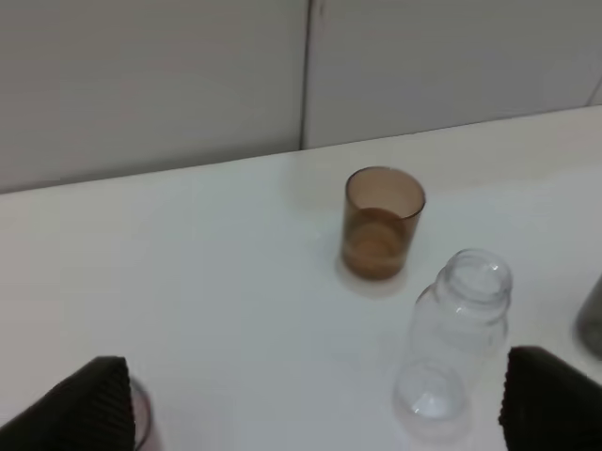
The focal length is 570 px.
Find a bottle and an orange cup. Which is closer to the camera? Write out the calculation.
Bottle: pixel (456, 343), depth ~ 35.3 cm
Orange cup: pixel (383, 225), depth ~ 45.9 cm
Comparison: 35.3 < 45.9
Closer: bottle
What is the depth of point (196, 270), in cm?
50.0
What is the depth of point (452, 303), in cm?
33.8
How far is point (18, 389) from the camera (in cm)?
41.4
